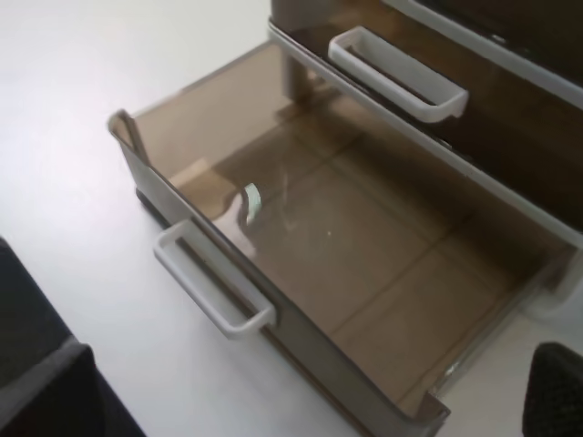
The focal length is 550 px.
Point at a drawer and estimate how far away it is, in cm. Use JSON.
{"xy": [387, 264], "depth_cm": 45.0}
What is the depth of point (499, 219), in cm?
47.0
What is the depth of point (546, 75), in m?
0.293
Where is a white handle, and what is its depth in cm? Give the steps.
Position in the image: (185, 229)
Edges: (194, 300), (233, 264)
Size in the image = √((233 - 194)² + (300 - 264)²) = 53 px
Actual size ≈ 3.7 cm
Distance from the camera = focal length · actual size / size in the image = 550 · 3.7 / 53 = 38.4 cm
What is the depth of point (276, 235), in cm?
47.2
